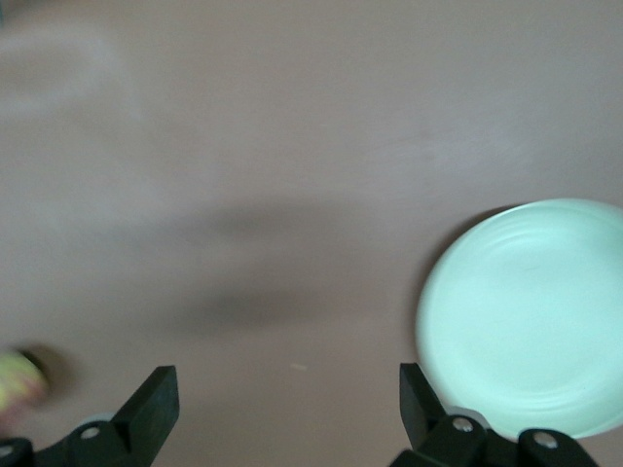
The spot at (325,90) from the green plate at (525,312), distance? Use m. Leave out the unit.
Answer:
0.285
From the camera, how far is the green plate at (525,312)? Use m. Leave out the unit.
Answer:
0.358
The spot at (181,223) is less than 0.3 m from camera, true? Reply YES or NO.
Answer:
NO
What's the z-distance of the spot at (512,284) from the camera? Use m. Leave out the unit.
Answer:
0.356
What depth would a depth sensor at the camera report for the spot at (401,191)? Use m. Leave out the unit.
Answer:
0.360
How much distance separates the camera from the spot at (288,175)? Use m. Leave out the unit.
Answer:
0.368
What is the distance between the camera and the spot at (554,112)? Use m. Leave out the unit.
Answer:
0.340
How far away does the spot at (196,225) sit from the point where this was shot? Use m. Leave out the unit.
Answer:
0.382
